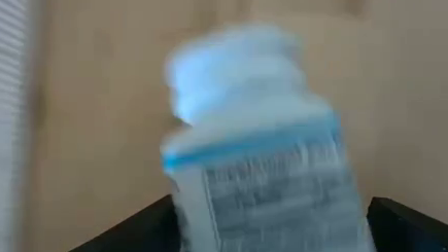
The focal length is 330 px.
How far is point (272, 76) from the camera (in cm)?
8.5
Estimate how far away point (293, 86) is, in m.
0.09
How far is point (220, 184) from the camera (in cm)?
8.1
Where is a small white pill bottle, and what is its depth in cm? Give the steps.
Position in the image: (277, 243)
Edge pixels: (177, 209), (350, 168)
Size in the image = √((350 − 177)² + (209 − 168)²) = 178 px
Actual size ≈ 4.4 cm
Distance from the camera = focal length × actual size ÷ size in the image = 330 × 4.4 ÷ 178 = 8.2 cm
